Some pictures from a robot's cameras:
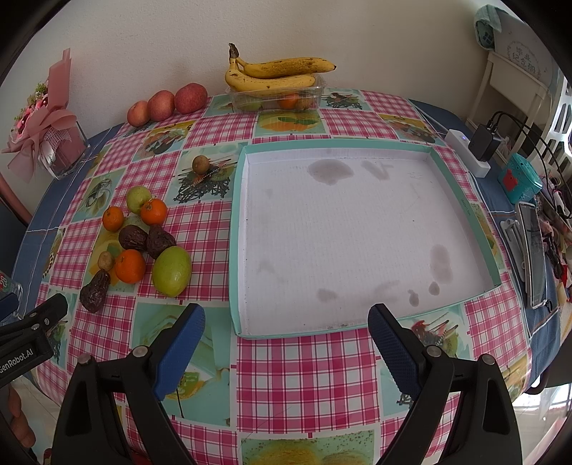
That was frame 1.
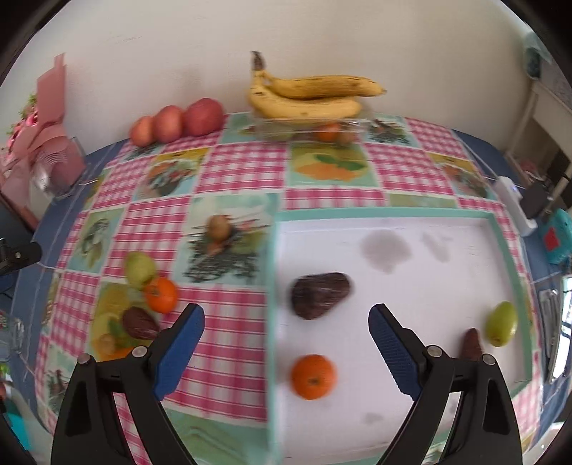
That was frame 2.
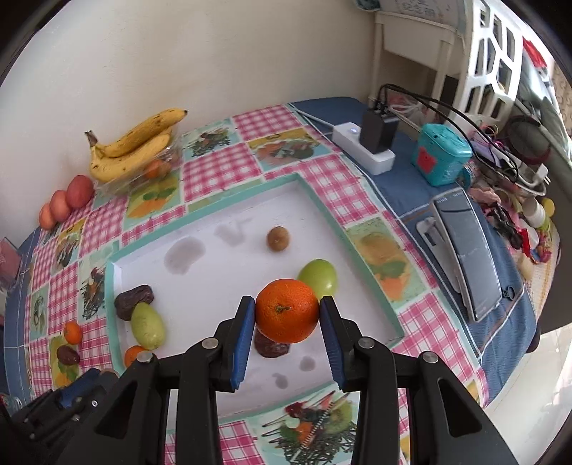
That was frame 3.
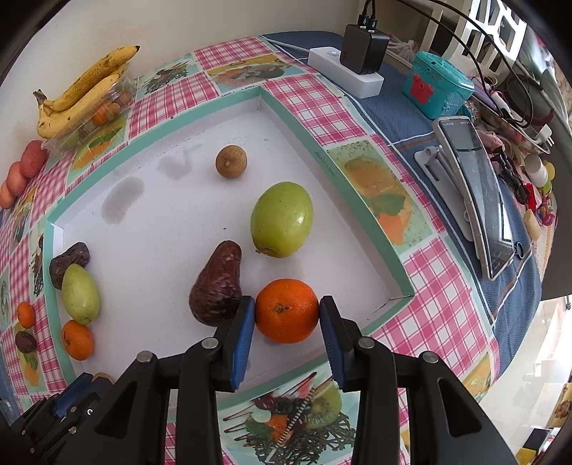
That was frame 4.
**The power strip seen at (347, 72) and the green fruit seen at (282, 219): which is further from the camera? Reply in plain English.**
Looking at the power strip seen at (347, 72) and the green fruit seen at (282, 219), the one further back is the power strip.

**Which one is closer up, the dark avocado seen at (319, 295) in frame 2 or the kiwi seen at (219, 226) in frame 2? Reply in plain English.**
Weighing the dark avocado seen at (319, 295) in frame 2 against the kiwi seen at (219, 226) in frame 2 for camera distance, the nearer is the dark avocado.

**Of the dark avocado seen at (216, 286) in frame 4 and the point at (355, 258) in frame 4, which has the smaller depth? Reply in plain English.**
Depth-wise, of the dark avocado seen at (216, 286) in frame 4 and the point at (355, 258) in frame 4, the nearer is the dark avocado seen at (216, 286) in frame 4.

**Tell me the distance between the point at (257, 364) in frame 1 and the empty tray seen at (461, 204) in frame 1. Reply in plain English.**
In the real scene, the point at (257, 364) in frame 1 and the empty tray seen at (461, 204) in frame 1 are separated by 0.306 m, point to point.

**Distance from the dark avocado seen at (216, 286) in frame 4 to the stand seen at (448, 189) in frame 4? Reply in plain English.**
Measured in 3D, the distance from the stand seen at (448, 189) in frame 4 to the dark avocado seen at (216, 286) in frame 4 is 0.227 m.

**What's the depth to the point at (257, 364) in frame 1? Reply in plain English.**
By my estimate, the point at (257, 364) in frame 1 is 0.166 m from the camera.

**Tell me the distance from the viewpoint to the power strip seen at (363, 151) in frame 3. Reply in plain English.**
The distance from the camera to the power strip seen at (363, 151) in frame 3 is 0.297 m.

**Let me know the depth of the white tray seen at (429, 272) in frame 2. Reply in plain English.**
The white tray seen at (429, 272) in frame 2 sits 0.190 m from the camera.

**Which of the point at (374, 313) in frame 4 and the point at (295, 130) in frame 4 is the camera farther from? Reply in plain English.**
Of the point at (374, 313) in frame 4 and the point at (295, 130) in frame 4, the more distant from the viewpoint is the point at (295, 130) in frame 4.

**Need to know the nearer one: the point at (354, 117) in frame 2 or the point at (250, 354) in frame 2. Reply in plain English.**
Between the point at (354, 117) in frame 2 and the point at (250, 354) in frame 2, the lens is nearest to the point at (250, 354) in frame 2.

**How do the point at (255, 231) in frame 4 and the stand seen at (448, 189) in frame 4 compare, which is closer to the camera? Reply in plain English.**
Looking at the point at (255, 231) in frame 4 and the stand seen at (448, 189) in frame 4, what sits nearer the lens is the point at (255, 231) in frame 4.

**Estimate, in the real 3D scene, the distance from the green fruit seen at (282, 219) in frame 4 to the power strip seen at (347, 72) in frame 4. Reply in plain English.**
Taking depth into account, the green fruit seen at (282, 219) in frame 4 and the power strip seen at (347, 72) in frame 4 are 0.228 m apart.

